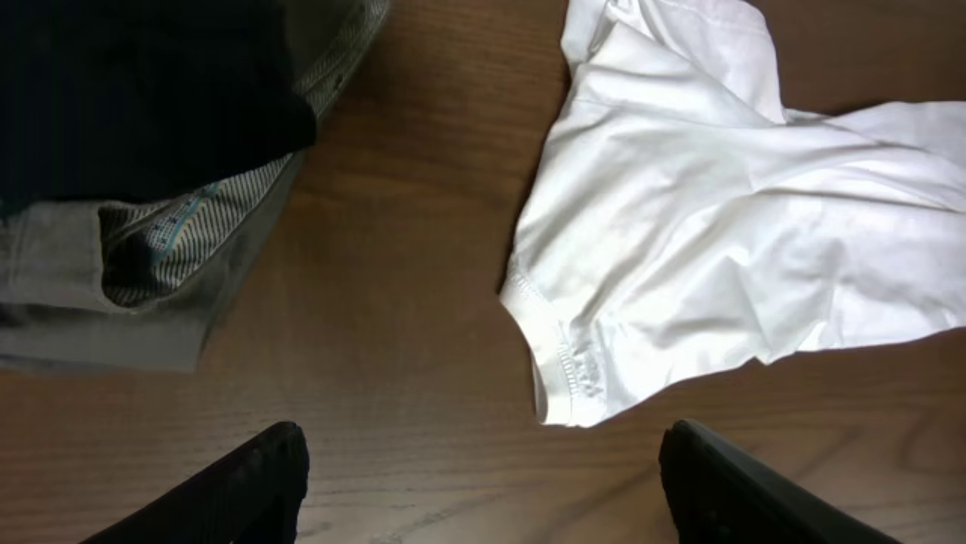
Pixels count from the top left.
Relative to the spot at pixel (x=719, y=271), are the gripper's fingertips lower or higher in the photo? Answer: lower
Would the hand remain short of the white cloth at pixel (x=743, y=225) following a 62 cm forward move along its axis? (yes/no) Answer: no
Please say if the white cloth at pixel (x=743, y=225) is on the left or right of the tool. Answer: right
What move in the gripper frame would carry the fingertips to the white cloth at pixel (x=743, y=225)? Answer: right: 20.0 cm / down: 6.2 cm / forward: 28.7 cm
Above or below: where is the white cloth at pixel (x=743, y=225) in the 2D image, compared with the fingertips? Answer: above
